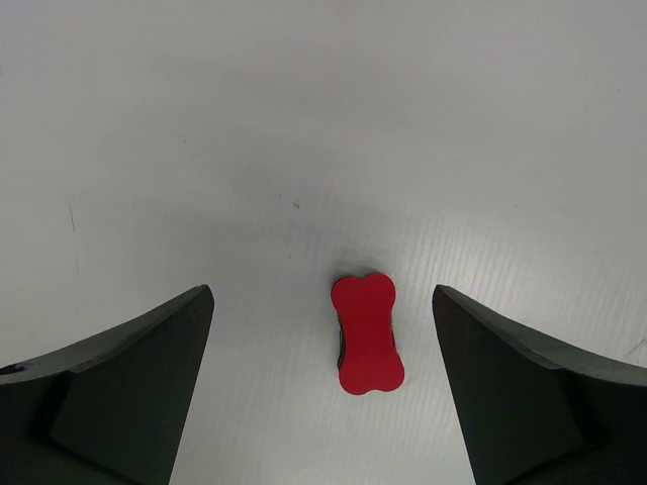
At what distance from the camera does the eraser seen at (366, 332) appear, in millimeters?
240 mm
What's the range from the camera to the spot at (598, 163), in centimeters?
24.2 cm
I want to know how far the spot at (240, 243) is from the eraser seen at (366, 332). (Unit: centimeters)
9.8 cm
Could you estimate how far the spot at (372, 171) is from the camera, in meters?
0.250 m
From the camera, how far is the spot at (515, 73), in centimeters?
24.2 cm
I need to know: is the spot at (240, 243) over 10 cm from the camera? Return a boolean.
True
